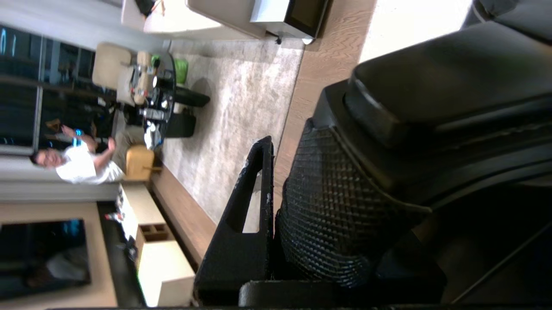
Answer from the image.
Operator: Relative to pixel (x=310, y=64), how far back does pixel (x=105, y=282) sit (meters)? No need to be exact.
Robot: 1.0
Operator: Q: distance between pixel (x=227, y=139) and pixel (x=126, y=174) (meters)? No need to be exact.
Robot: 1.9
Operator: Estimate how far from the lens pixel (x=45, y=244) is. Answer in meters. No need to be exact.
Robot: 3.0
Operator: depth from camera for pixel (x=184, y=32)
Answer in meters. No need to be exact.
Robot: 2.4
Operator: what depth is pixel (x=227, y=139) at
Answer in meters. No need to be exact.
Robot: 2.5
